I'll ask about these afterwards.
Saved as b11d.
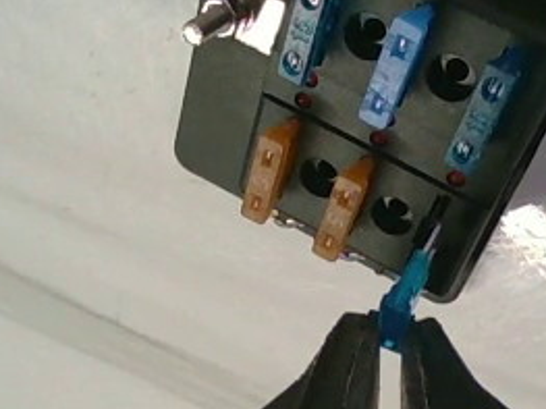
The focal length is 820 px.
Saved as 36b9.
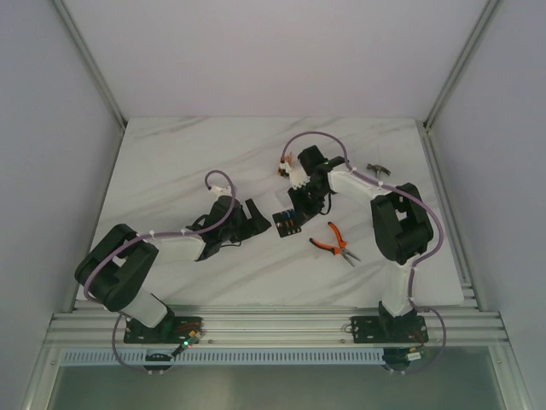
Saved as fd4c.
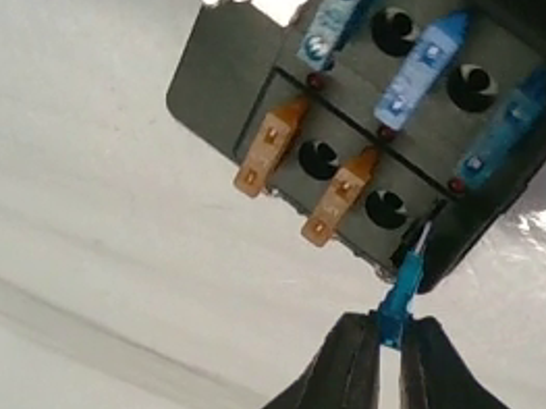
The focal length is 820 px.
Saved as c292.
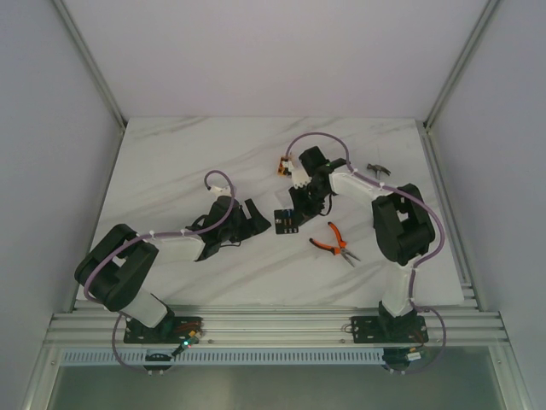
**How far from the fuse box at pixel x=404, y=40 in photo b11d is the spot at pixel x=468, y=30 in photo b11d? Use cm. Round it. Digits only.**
1

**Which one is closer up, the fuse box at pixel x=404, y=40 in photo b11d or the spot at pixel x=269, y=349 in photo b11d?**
fuse box at pixel x=404, y=40 in photo b11d

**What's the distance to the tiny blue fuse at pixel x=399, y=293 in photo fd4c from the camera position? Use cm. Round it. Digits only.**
14

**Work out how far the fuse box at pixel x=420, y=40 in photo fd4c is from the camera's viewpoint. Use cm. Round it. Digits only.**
13

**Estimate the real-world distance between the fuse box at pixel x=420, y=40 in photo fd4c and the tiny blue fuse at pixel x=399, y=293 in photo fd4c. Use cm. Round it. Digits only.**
4

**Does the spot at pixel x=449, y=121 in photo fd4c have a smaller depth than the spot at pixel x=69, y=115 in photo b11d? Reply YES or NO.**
YES

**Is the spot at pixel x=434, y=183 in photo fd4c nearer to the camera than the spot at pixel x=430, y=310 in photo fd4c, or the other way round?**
spot at pixel x=434, y=183 in photo fd4c

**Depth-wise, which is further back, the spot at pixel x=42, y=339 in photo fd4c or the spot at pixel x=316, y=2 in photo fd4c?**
spot at pixel x=42, y=339 in photo fd4c

